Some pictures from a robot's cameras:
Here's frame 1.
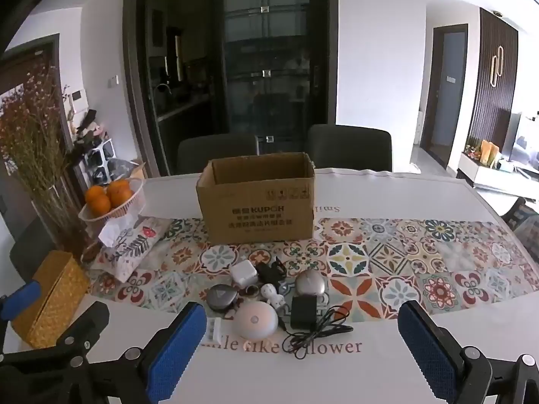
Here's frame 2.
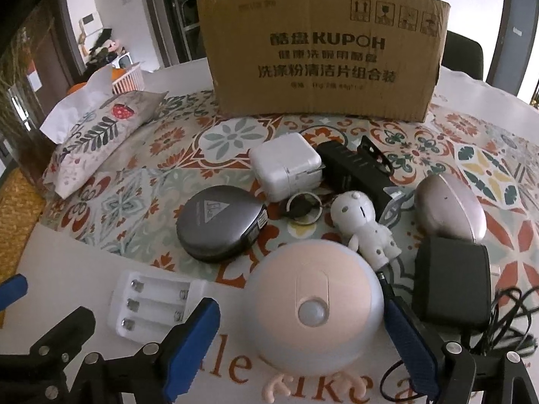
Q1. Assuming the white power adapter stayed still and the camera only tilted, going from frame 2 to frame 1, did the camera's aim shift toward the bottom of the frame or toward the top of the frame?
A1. toward the top of the frame

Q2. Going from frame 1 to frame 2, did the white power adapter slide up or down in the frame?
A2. up

